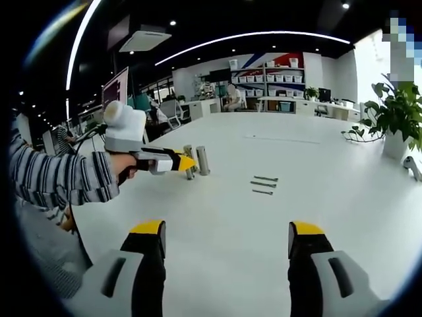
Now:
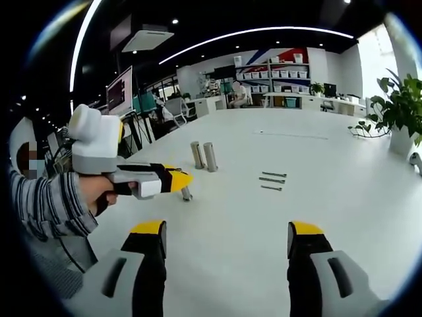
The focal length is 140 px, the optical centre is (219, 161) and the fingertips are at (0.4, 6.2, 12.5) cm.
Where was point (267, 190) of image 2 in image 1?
[259, 194]
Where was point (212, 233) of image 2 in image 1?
[206, 236]
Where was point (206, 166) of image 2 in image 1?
[198, 169]
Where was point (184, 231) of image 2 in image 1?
[179, 233]
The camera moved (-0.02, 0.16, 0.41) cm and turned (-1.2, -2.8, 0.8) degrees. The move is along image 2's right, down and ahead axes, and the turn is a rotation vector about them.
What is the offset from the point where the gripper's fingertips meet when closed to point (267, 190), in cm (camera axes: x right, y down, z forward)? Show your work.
Same point in image 1: (259, 194)
Lens distortion: small
Without the rotation = (259, 194) rotated by (1.2, 2.8, -0.8) degrees = (267, 191)
Disparity in y = 191 - 190 = 1 px, too small to triangulate
Estimated depth: about 23.4 cm
Right of the camera: about 8.6 cm
Down from the camera: about 5.1 cm
Offset = (right, down, depth) - fingertips = (8.6, 5.1, 23.4) - (0.4, 6.2, 12.5) = (8.2, -1.1, 10.9) cm
Would the fingertips close on that exact spot? no
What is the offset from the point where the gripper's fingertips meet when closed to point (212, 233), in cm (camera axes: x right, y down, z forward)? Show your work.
Same point in image 1: (206, 236)
Lens distortion: too large to triangulate
Estimated depth: about 17.6 cm
Right of the camera: about -0.9 cm
Down from the camera: about 10.0 cm
Offset = (right, down, depth) - fingertips = (-0.9, 10.0, 17.6) - (0.4, 6.2, 12.5) = (-1.3, 3.8, 5.1) cm
Would the fingertips close on that exact spot? no
